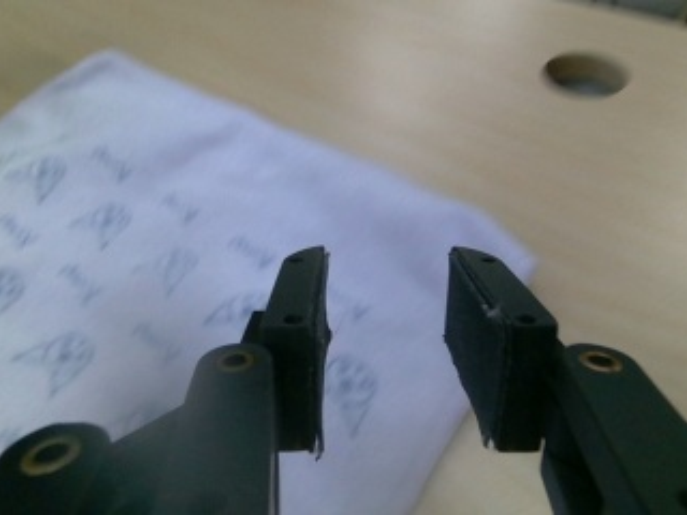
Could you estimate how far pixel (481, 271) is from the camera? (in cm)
Approximately 9.2 cm.
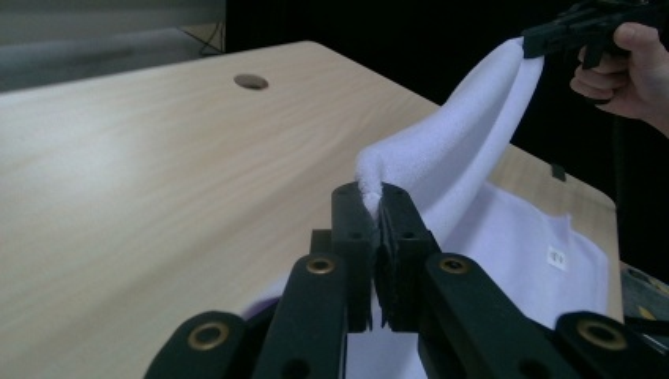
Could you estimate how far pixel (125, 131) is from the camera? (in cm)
Approximately 34.7 cm.
